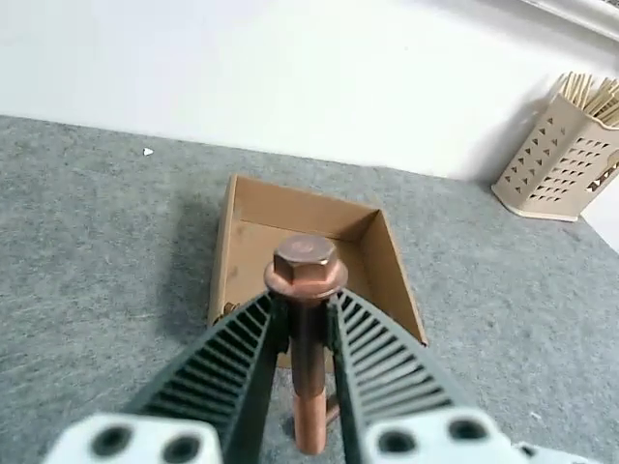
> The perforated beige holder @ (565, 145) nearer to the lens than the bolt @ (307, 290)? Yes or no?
no
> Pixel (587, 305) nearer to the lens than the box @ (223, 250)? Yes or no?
no
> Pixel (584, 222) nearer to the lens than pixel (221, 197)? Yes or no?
no
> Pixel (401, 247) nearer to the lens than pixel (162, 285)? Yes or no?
no
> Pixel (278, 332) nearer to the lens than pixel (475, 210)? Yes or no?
yes
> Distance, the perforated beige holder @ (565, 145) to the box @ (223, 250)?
48.2 cm
